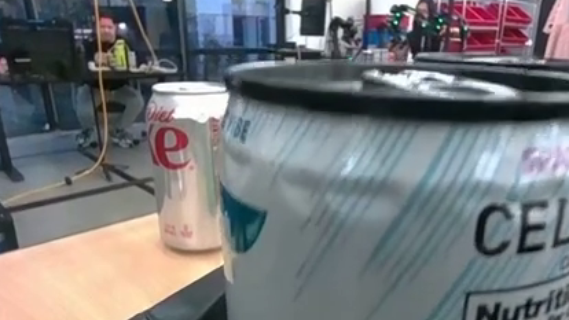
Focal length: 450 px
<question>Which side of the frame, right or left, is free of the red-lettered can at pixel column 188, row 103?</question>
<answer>right</answer>
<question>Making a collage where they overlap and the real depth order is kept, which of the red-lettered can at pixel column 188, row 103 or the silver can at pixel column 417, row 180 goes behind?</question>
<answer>the red-lettered can</answer>
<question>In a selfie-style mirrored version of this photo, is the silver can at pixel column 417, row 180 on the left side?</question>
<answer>yes</answer>
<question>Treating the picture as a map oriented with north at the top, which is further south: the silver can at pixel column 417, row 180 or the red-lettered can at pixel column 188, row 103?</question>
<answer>the silver can</answer>
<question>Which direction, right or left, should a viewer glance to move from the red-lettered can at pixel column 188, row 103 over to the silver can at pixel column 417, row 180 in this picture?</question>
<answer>right</answer>
